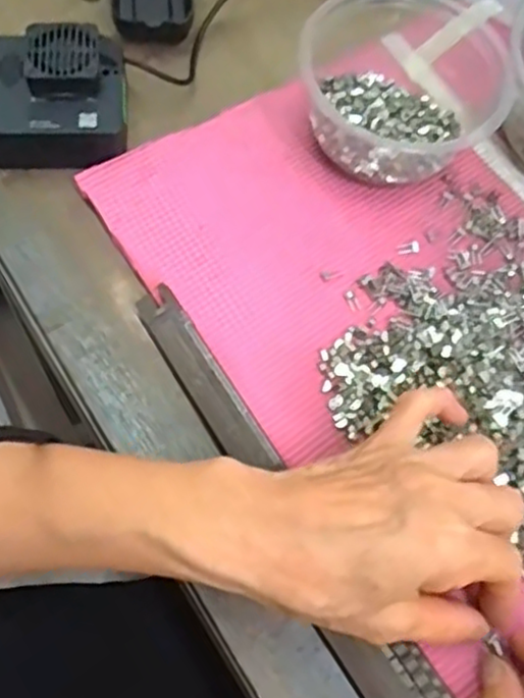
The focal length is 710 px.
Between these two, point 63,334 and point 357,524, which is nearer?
point 357,524

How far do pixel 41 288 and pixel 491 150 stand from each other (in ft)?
0.925

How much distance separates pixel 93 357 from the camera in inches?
14.66

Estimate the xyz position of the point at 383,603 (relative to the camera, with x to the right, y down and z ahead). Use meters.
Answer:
(0.047, 0.098, 0.276)

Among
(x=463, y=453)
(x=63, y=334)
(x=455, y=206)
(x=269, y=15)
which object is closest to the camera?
(x=463, y=453)

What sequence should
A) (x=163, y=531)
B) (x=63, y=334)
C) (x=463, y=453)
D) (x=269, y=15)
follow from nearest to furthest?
(x=163, y=531)
(x=463, y=453)
(x=63, y=334)
(x=269, y=15)

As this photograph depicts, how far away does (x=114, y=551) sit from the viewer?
0.277 meters

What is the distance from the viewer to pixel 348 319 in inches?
15.10

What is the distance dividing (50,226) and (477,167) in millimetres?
256

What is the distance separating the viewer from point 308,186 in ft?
1.363

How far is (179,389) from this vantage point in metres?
0.374

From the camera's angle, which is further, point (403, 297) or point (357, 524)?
point (403, 297)

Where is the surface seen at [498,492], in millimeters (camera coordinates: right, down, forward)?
(101, 61, 306)

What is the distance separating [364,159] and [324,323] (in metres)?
0.097

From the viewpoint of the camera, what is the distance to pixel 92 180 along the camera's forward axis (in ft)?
1.310

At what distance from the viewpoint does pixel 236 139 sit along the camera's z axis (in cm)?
42.1

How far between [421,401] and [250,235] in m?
0.142

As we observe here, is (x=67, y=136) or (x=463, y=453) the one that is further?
(x=67, y=136)

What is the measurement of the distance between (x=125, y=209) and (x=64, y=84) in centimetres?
7.6

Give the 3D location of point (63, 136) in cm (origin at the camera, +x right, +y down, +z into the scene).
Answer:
(-11.0, -11.8, 39.0)

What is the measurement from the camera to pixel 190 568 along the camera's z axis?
0.274 m

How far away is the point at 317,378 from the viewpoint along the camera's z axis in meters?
0.369

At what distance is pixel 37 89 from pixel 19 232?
8.0 centimetres
